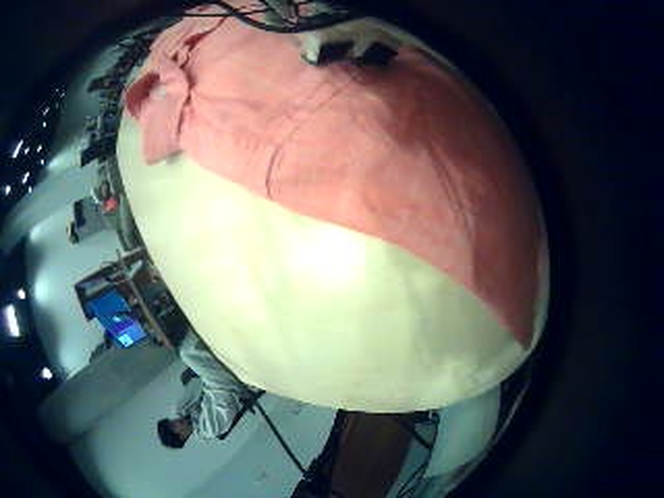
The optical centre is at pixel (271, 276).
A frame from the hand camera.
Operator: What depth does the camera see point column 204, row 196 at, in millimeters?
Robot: approx. 111 millimeters
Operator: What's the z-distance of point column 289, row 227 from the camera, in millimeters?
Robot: approx. 83 millimeters
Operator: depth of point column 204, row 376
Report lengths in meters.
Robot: approx. 0.886 meters
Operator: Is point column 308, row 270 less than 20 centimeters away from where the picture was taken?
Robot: yes
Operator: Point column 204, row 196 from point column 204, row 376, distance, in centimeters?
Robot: approx. 114.8 centimeters
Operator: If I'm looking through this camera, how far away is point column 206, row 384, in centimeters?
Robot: approx. 91.1 centimeters
